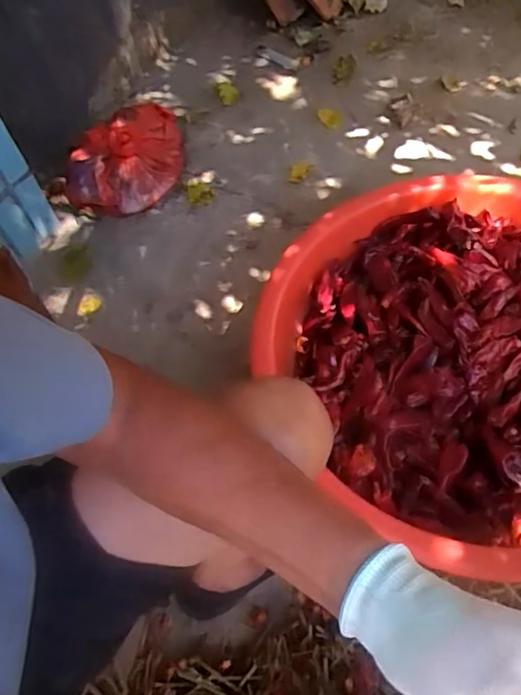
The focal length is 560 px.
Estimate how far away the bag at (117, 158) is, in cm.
117.7
